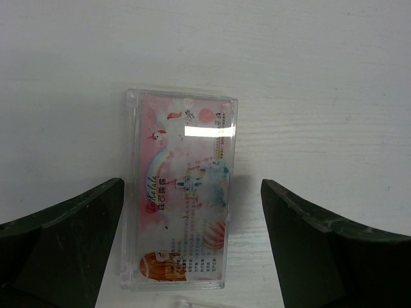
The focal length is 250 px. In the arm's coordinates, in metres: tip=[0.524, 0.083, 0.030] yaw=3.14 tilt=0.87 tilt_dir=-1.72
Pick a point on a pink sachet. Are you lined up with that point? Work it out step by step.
Pink sachet: pixel (181, 199)
Spot straight below the gripper: (191, 184)
Gap right in the picture ≈ -0.006 m
Gap up in the picture ≈ -0.008 m
Picture right, in the arm's axes = (cos(yaw), sin(yaw)) = (cos(3.14), sin(3.14)) = (-1.000, 0.002)
Picture up, in the arm's axes = (-sin(yaw), cos(yaw)) = (-0.002, -1.000)
Move = gap right × picture right + gap up × picture up = -0.006 × (-1.000, 0.002) + (-0.008) × (-0.002, -1.000) = (0.006, 0.008) m
Goal = tip + move = (0.524, 0.083) + (0.006, 0.008) = (0.530, 0.091) m
Length of the move = √(0.006² + 0.008²) = 0.010 m
Lined up (within 0.02 m)? 0.010 < 0.02, so yes
